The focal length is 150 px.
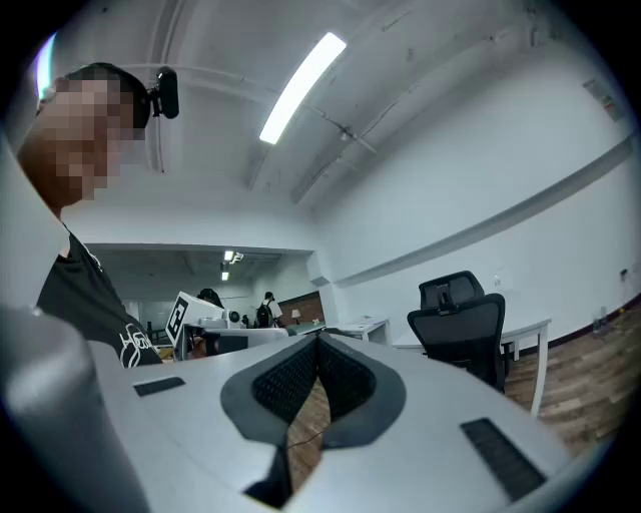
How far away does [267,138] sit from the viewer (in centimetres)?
124.0

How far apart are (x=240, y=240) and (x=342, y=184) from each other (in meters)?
1.78

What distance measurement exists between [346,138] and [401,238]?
1.31 meters

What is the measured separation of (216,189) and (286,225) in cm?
123.9

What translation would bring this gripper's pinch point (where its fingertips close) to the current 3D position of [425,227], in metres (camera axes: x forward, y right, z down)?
(1.311, 1.133, -0.359)

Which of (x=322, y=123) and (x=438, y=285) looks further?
(x=322, y=123)

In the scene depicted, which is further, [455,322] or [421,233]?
[421,233]

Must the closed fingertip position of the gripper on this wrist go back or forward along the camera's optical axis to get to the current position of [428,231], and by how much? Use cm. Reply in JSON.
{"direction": "forward", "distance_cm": 128.9}

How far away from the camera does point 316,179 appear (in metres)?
2.22

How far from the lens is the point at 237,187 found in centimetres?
211.4

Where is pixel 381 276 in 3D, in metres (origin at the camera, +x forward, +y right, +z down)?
(1.925, 0.813, 0.262)

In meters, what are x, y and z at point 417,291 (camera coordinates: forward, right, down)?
(1.561, 1.129, 0.403)

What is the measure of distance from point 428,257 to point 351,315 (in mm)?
1443

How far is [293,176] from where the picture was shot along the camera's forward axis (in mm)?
2348

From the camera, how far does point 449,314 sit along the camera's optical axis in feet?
1.73

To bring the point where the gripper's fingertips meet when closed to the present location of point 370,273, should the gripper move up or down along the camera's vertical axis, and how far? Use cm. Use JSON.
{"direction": "down", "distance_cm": 18.0}

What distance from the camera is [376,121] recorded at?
1335 millimetres

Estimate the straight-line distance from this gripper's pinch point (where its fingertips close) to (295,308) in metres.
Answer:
3.57

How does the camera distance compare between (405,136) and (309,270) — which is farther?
(309,270)

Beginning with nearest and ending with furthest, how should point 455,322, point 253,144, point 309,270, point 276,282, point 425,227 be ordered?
point 455,322 < point 425,227 < point 253,144 < point 309,270 < point 276,282

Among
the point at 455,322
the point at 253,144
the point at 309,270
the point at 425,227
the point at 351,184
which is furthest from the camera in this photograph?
the point at 309,270

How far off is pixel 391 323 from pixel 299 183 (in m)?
2.61

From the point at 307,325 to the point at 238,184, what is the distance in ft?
9.14

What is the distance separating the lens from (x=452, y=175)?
1.14 metres

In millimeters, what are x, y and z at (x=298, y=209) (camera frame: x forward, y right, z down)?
(2722, -393, -865)

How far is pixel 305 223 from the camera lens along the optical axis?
106.35 inches

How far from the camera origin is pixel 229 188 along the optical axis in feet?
6.65
